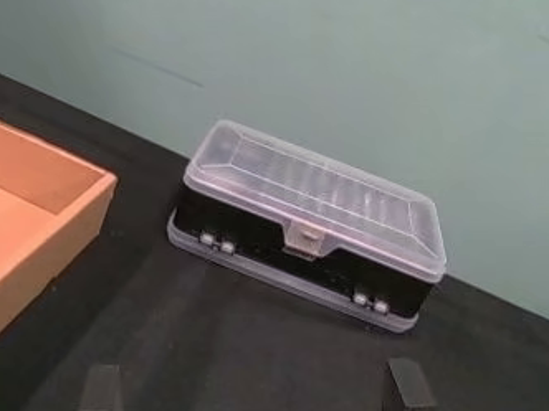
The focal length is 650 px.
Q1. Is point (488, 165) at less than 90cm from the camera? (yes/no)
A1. yes

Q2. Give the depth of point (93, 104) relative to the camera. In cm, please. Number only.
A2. 78.6

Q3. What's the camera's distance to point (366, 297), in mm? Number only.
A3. 384

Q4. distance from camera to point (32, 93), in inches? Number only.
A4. 18.5

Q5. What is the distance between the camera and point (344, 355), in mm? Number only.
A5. 361

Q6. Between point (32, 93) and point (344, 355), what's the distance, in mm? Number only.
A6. 296

